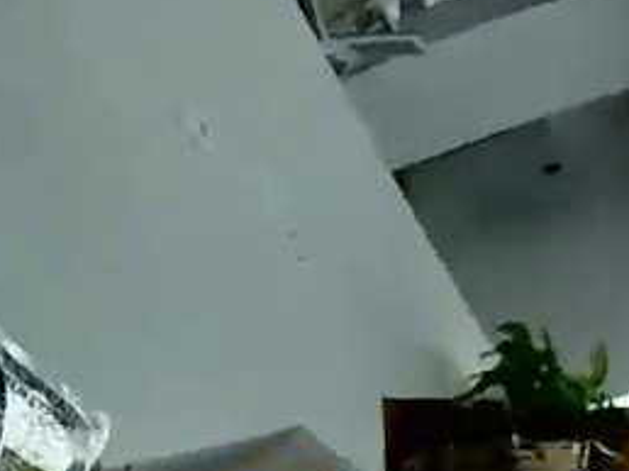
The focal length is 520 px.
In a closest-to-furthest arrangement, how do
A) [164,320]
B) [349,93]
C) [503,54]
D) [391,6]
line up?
[164,320], [391,6], [503,54], [349,93]

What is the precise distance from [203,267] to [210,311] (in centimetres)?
4.4

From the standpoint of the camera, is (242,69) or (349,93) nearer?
(242,69)

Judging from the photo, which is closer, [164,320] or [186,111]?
[164,320]

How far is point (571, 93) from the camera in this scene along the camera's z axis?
2.873 metres

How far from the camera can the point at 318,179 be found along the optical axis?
2.825 feet

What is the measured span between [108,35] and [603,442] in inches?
21.14

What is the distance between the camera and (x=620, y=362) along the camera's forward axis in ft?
7.655

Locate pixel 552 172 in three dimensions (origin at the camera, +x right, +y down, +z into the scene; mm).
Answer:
(1714, -482, 3467)

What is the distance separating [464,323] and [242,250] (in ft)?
3.409

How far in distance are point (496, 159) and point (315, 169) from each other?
3318 millimetres

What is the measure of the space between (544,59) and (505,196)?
1.113 meters

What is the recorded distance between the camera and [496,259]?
10.593ft

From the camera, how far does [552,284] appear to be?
288.5 cm

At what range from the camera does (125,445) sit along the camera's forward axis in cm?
34.6

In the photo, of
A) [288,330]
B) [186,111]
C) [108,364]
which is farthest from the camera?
[288,330]

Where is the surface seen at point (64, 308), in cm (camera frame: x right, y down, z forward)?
(-19.0, 4.9, 34.8)

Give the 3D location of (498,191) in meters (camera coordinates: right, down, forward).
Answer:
(1.338, -0.330, 3.605)

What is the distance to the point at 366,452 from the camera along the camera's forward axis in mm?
657

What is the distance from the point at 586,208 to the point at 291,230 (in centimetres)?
299.6

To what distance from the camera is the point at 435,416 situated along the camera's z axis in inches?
4.20

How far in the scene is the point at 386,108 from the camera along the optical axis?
3.162m

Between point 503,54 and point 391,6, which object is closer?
point 391,6
